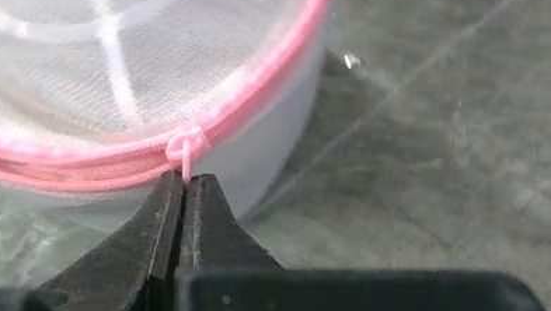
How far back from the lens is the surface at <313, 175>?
29.3 centimeters
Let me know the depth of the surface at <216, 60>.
15.1 centimeters
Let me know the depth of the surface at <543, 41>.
28.4 centimeters
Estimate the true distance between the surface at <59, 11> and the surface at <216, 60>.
4.4 centimeters
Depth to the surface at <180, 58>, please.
15.0 centimeters
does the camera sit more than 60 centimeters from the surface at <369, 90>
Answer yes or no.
No
